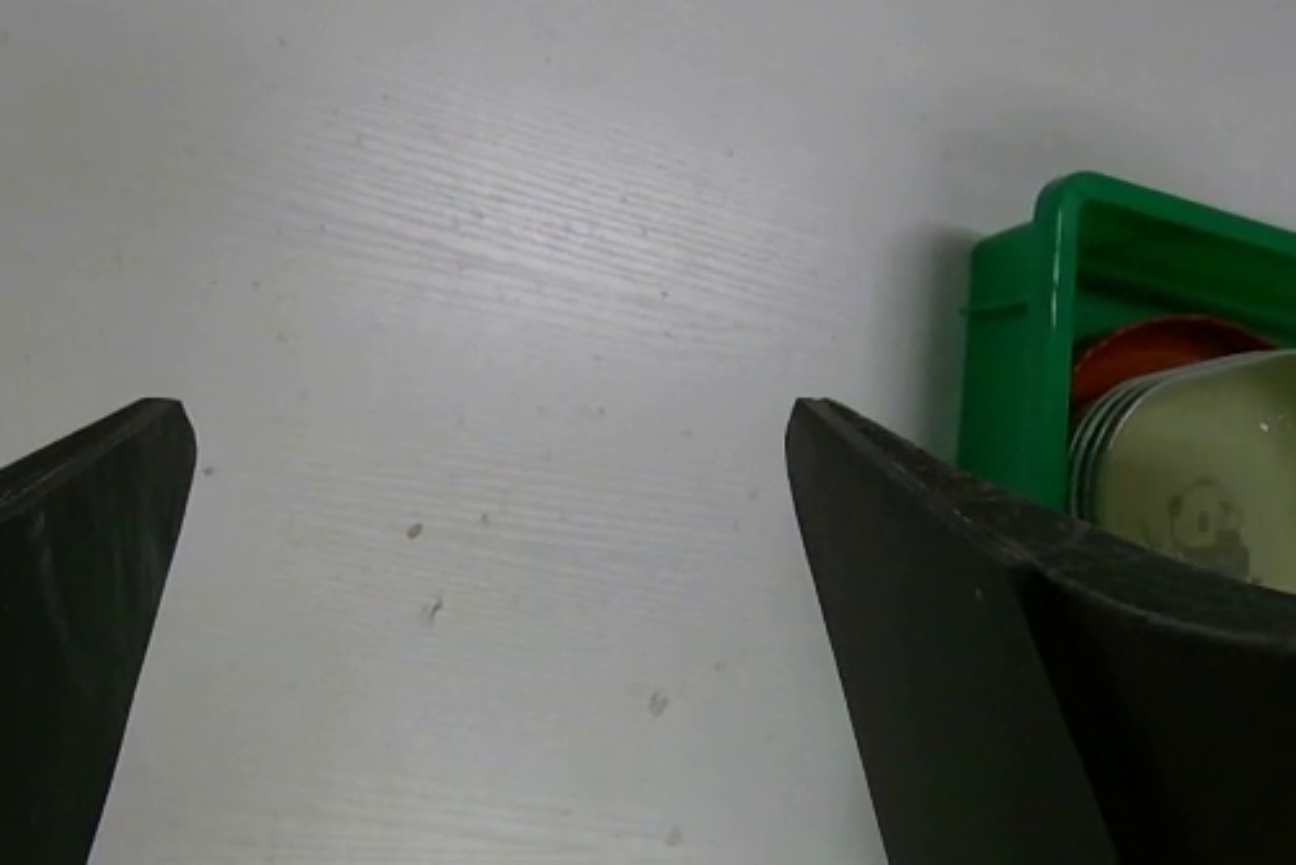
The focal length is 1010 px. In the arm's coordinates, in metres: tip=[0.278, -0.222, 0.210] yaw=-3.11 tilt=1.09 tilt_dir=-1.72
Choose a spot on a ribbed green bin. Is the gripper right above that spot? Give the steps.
Ribbed green bin: pixel (1111, 254)
Going straight down, the gripper lands at: (324, 455)
Offset right in the image ≈ 0.311 m
Offset up in the image ≈ 0.078 m
Image right, in the arm's axes = (cos(yaw), sin(yaw)) = (cos(-3.11), sin(-3.11)) = (-1.000, -0.032)
Image up, in the arm's axes = (-sin(yaw), cos(yaw)) = (0.032, -1.000)
Move = offset right × image right + offset up × image up = 0.311 × (-1.000, -0.032) + 0.078 × (0.032, -1.000) = (-0.309, -0.088) m
Goal = tip + move = (0.278, -0.222) + (-0.309, -0.088) = (-0.031, -0.310) m
Distance to move = √((-0.309)² + (-0.088)²) = 0.321 m
Lined up (within 0.02 m)? 0.321 ≥ 0.02, so no
